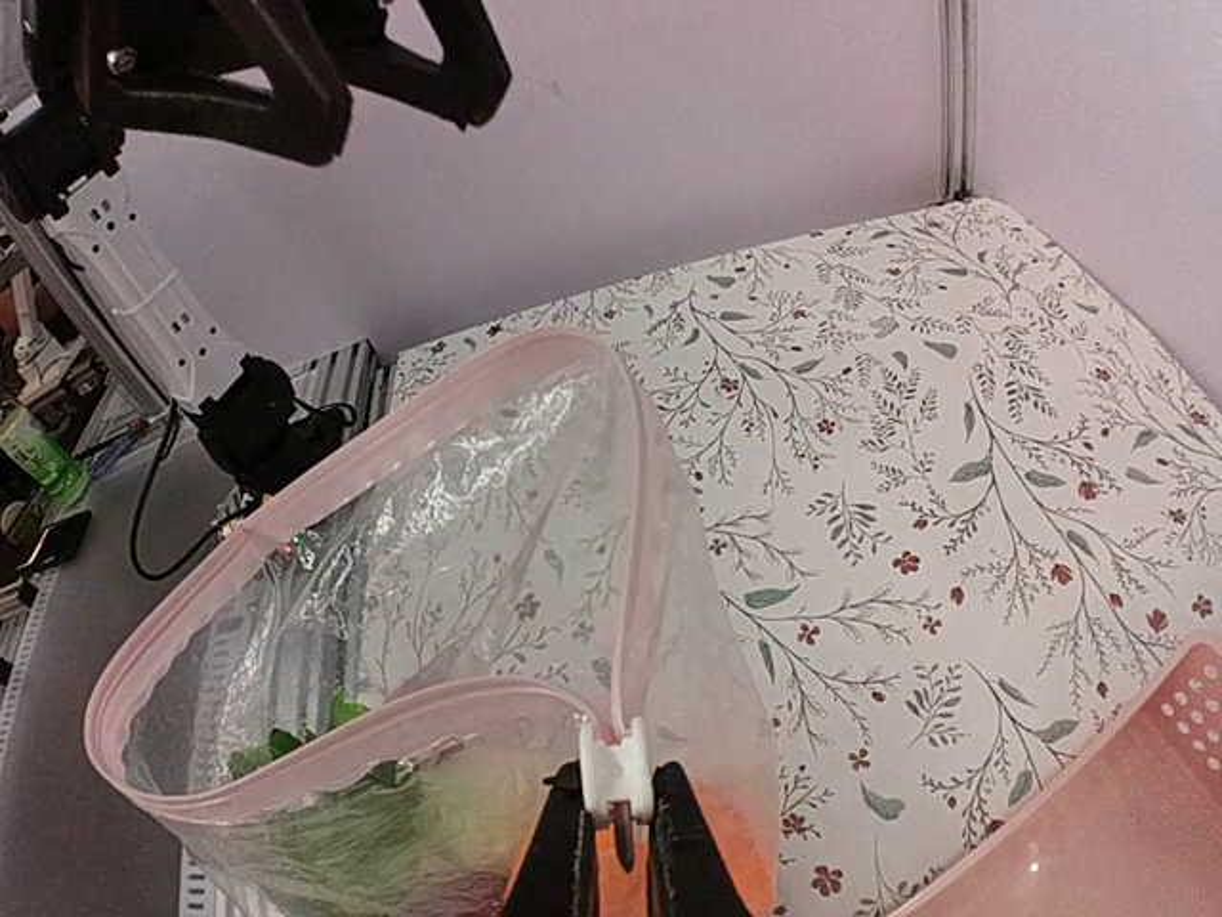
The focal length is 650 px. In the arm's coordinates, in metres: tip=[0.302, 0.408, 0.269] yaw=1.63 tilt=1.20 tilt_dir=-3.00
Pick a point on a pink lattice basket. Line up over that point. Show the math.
Pink lattice basket: pixel (1121, 835)
Where the gripper would land: (736, 893)
Offset right in the picture ≈ 0.211 m
Offset up in the picture ≈ -0.021 m (measured parallel to the ground, though from here the point appears above the landing spot)
Picture right, in the arm's axes = (cos(yaw), sin(yaw)) = (cos(1.63), sin(1.63)) = (-0.059, 0.998)
Picture up, in the arm's axes = (-sin(yaw), cos(yaw)) = (-0.998, -0.059)
Move = offset right × picture right + offset up × picture up = 0.211 × (-0.059, 0.998) + (-0.021) × (-0.998, -0.059) = (0.009, 0.212) m
New position = tip + move = (0.302, 0.408) + (0.009, 0.212) = (0.311, 0.620) m
Distance to move = √(0.009² + 0.212²) = 0.212 m
Lined up before moving (within 0.02 m)? 0.212 ≥ 0.02, so no
